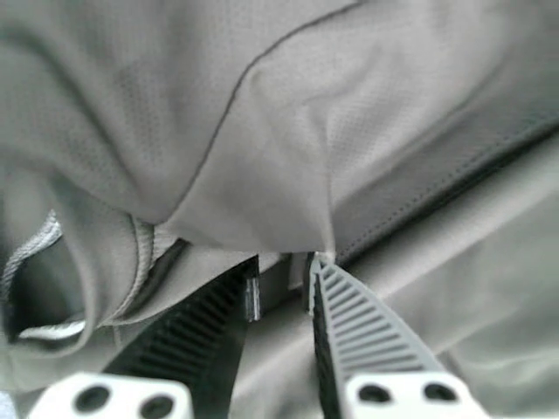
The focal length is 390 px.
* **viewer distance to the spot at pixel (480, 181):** 124 mm
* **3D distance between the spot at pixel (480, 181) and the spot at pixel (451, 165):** 12 mm
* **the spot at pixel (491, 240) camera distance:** 138 mm
